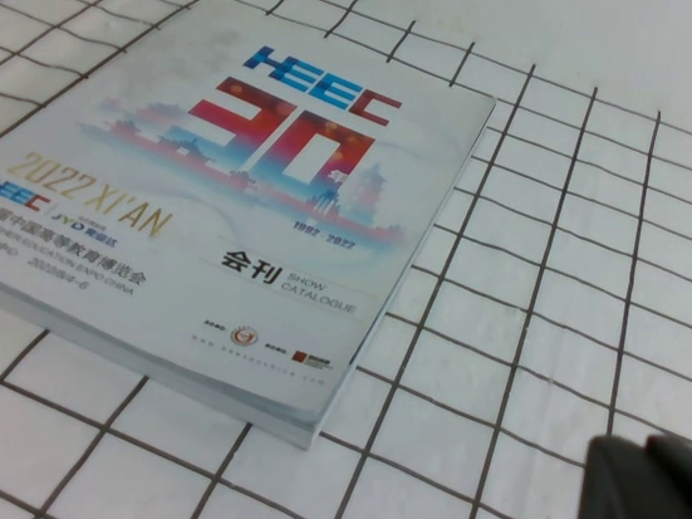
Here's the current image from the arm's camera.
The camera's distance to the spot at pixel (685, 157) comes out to 515 mm.
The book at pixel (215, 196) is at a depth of 381 mm.
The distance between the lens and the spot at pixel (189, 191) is 380 mm.
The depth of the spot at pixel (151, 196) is 372 mm.
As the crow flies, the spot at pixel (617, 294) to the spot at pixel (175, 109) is 259 mm.
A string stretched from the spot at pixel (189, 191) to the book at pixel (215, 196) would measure 13 mm.
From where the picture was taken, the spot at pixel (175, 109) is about 426 mm away.
